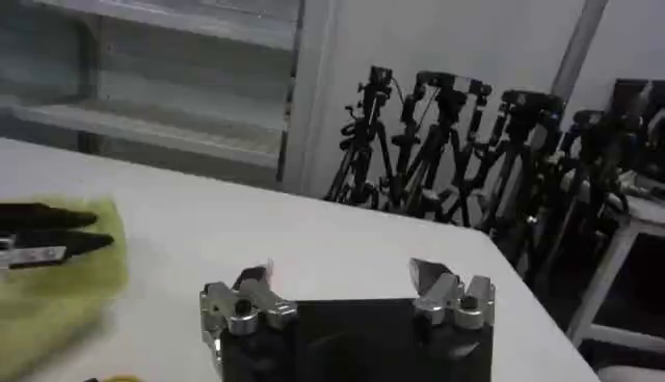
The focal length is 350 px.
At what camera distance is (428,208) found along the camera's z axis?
1.293m

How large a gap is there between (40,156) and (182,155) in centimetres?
87.6

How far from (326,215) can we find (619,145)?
3.564ft

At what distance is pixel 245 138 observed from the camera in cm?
125.2

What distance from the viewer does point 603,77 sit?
1488 mm

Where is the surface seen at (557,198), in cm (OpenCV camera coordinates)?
(79.7, 0.4, 123.2)

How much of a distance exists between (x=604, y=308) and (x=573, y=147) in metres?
0.649

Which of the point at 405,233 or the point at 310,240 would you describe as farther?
the point at 405,233

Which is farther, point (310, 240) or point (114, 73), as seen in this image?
point (114, 73)

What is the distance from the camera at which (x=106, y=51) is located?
138.5cm

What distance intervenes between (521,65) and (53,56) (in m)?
1.862

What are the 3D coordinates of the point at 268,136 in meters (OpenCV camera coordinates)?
(-0.262, -0.236, 1.328)

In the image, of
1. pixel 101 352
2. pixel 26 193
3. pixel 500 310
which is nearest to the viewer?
pixel 101 352

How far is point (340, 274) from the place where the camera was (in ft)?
1.451

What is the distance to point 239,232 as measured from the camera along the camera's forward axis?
496 millimetres

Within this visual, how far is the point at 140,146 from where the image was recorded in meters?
1.474

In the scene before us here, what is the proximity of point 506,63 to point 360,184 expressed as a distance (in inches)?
36.73

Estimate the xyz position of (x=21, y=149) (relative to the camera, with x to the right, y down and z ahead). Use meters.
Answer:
(-0.580, -0.088, 0.626)

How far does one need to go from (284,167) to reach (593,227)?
3.407 feet

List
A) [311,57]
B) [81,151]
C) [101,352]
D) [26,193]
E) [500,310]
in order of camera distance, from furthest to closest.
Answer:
[81,151] → [311,57] → [26,193] → [500,310] → [101,352]

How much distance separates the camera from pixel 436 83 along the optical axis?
1.143 metres

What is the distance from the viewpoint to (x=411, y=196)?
48.35 inches

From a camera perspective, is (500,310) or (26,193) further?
(26,193)
